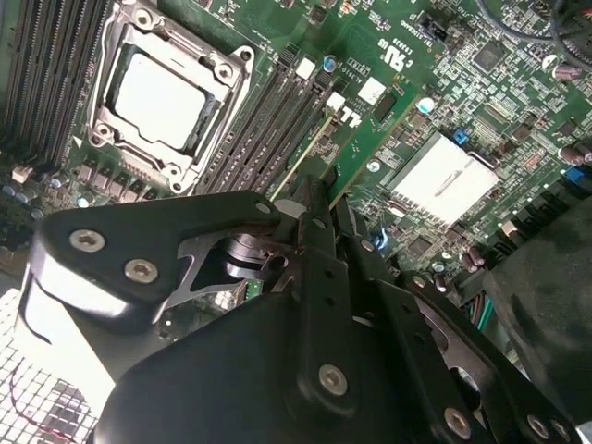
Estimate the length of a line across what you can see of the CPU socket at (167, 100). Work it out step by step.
Physical size ~ 7.7 cm
Endpoints: (98, 71), (229, 127)
Size in pixels = sqrt((229 - 98)**2 + (127 - 71)**2) = 142 px
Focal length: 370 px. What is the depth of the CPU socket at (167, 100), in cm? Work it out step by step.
Depth = focal length * physical size / size in pixels = 370 * 7.7 / 142 = 20.1 cm
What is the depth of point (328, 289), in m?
0.089
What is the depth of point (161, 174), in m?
0.234
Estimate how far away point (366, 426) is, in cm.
6.5
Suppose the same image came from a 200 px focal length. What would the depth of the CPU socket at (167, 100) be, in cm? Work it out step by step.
Depth = focal length * physical size / size in pixels = 200 * 7.7 / 142 = 10.8 cm
